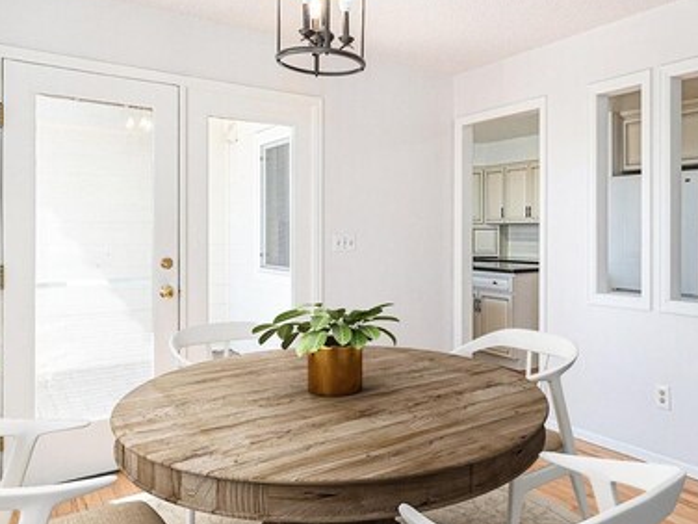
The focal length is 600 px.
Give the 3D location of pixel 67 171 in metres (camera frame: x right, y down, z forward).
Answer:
(-1.38, -0.46, 3.23)

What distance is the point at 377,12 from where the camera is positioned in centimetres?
325

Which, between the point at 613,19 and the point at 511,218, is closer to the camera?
the point at 613,19

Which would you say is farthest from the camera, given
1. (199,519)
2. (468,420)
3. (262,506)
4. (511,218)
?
(511,218)

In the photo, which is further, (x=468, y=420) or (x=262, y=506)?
(x=468, y=420)

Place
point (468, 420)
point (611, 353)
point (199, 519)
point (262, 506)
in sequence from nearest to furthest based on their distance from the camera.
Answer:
point (262, 506), point (468, 420), point (199, 519), point (611, 353)

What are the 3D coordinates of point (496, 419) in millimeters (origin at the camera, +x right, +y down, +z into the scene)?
(399, 418, 1595)

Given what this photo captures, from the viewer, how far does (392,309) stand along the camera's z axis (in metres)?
4.31

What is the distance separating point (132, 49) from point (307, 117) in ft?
3.49

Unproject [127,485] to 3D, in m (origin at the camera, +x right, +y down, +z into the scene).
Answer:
(-1.06, 1.09, 3.25)

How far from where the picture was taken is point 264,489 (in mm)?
1299

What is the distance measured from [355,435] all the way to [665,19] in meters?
2.75

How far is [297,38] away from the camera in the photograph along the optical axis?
3.55m

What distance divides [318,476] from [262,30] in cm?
303

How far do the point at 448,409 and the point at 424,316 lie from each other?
2783mm

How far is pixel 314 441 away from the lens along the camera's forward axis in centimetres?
149

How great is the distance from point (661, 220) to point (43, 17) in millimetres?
3288

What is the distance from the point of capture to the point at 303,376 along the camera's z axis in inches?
83.7

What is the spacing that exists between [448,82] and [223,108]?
5.84 ft

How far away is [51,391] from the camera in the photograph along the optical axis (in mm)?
3274

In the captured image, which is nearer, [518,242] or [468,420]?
[468,420]

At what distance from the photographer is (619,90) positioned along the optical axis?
323cm

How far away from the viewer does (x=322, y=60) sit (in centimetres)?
395
